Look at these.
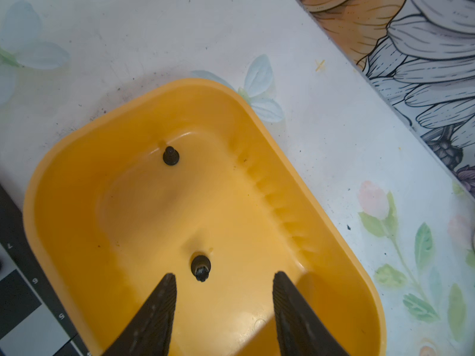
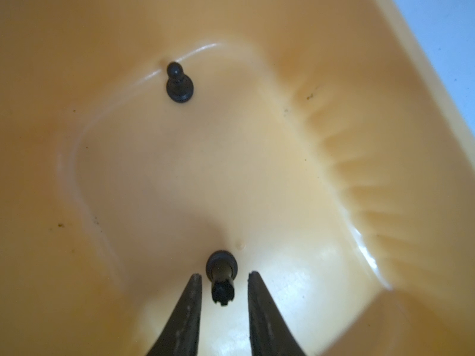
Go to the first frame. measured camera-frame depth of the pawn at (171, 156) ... 0.194 metres
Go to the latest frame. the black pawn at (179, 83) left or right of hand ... left
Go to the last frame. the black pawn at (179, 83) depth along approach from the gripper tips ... 0.059 metres
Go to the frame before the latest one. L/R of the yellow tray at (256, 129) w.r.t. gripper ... right
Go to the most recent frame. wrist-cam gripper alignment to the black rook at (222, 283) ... 0.001 metres to the left; 0.004 metres up
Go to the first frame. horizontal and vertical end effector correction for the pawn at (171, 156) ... 0.051 metres to the left; 0.013 metres up
